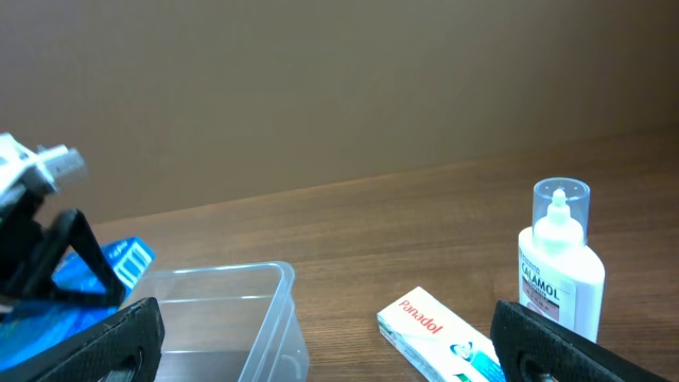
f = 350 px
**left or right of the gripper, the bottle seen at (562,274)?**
Right, no doubt.

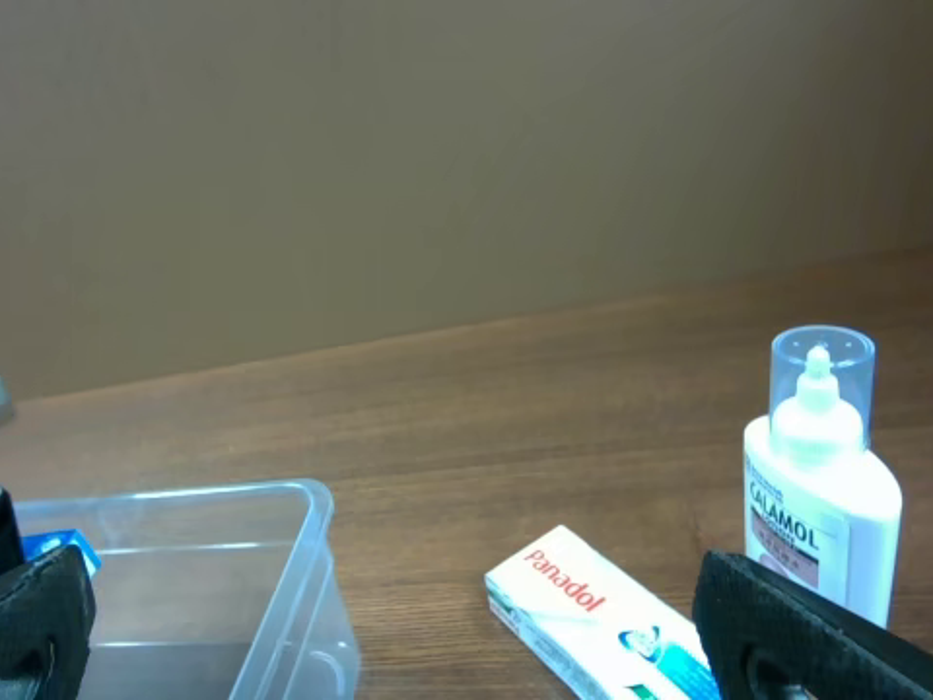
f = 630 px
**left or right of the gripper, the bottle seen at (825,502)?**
Right, no doubt.

